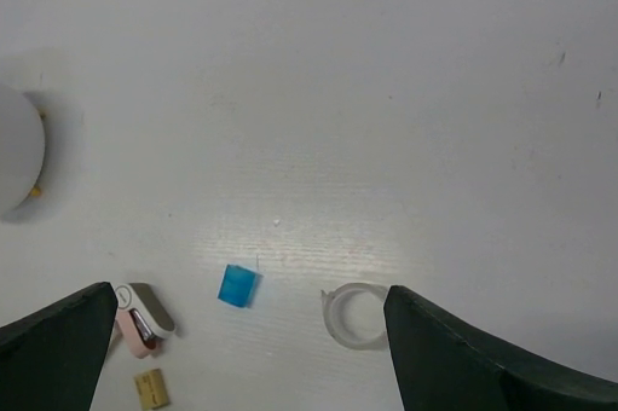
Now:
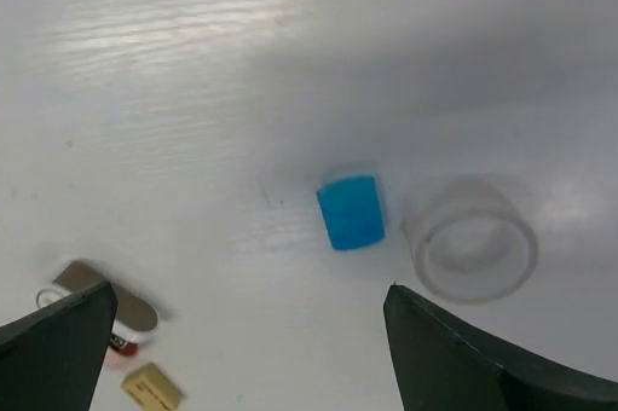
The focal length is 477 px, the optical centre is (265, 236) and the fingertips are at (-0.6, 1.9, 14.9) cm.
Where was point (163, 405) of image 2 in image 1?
[154, 399]
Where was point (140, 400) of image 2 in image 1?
[141, 390]
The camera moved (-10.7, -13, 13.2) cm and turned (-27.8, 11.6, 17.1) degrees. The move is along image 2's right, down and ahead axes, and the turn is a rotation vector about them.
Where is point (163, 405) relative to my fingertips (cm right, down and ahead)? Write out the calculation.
Match in image 1: (154, 399)
Lens distortion: small
With the camera's turn undone = (154, 399) rotated by (27.8, -11.6, -17.1) degrees = (75, 206)
Parallax in y = 206 − 405 = -199 px
Pixels from centre = 206 − 236 = -30 px
Depth = (focal length × move down − pixels from centre × move ahead) / parallax = (477 × (-13) − (-30) × 13.2) / (-199) = (-6201 − (-396)) / (-199) = -5805 / (-199) = 29.2 cm
Right of the camera = (x − centre x) × depth / focal length = (163 − 265) × 29.2 / 477 = -6.2 cm
Down from the camera = (y − centre y) × depth / focal length = (405 − 236) × 29.2 / 477 = 10.3 cm
From the fingertips = (right, down, depth) − fingertips = (-6.2, 10.3, 29.2) − (-0.6, 1.9, 14.9) = (-5.6, 8.4, 14.3) cm
Would the fingertips close on that exact spot? no
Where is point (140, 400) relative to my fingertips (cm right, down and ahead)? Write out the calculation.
Match in image 1: (141, 390)
Lens distortion: small
With the camera's turn undone = (141, 390) rotated by (27.8, -11.6, -17.1) degrees = (59, 203)
Parallax in y = 203 − 400 = -197 px
Pixels from centre = 203 − 236 = -33 px
Depth = (focal length × move down − pixels from centre × move ahead) / parallax = (477 × (-13) − (-33) × 13.2) / (-197) = (-6201 − (-435.6)) / (-197) = -5765.4 / (-197) = 29.3 cm
Right of the camera ≈ -7.7 cm
Down from the camera ≈ 10.2 cm
From the fingertips = (right, down, depth) − fingertips = (-7.7, 10.2, 29.3) − (-0.6, 1.9, 14.9) = (-7.1, 8.3, 14.4) cm
Would the fingertips close on that exact spot? no
